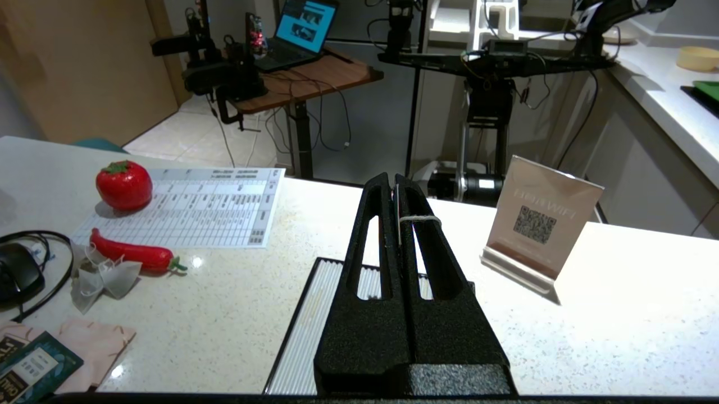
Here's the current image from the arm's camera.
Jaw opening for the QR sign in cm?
4.4 cm

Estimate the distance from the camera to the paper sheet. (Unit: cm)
59.3 cm

